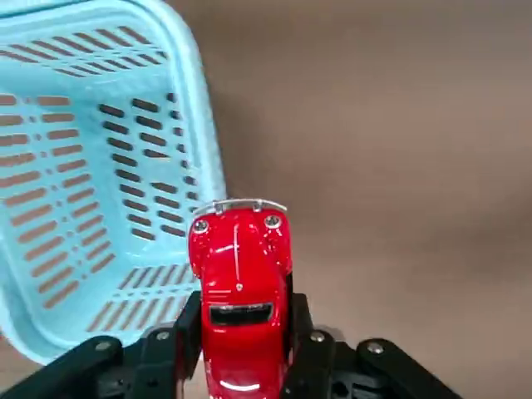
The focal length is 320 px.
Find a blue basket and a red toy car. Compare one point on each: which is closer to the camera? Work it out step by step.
Blue basket: pixel (110, 158), depth ~ 43.9 cm
Red toy car: pixel (238, 243), depth ~ 13.4 cm
Compare the depths: 13.4 < 43.9
Closer: red toy car
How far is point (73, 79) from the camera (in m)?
0.382
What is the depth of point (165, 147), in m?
0.430
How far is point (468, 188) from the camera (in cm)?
42.1
